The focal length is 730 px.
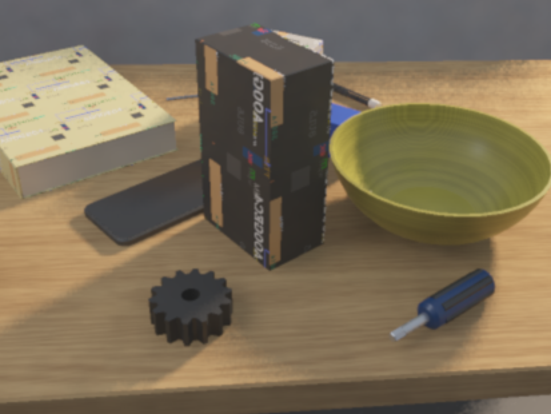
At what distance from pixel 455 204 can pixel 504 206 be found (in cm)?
4.4

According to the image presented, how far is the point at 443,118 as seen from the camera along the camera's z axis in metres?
0.697

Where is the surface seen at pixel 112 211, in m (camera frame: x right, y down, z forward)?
(-0.141, 0.004, 0.640)

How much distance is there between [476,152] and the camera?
0.686 meters

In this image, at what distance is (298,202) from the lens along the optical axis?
0.569 meters

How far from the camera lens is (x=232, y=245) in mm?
615

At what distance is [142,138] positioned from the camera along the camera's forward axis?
28.10 inches

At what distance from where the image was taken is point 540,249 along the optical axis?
2.014ft

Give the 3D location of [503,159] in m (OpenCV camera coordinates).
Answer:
(0.212, -0.044, 0.668)

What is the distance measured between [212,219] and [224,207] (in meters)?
0.030

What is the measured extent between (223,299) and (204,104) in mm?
155

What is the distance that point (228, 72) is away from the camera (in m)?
0.531

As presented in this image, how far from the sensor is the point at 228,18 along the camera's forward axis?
3.683 feet

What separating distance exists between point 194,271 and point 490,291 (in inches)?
8.82

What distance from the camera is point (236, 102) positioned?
53.6cm

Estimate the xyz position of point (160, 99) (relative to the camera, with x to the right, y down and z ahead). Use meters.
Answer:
(-0.132, -0.124, 0.840)
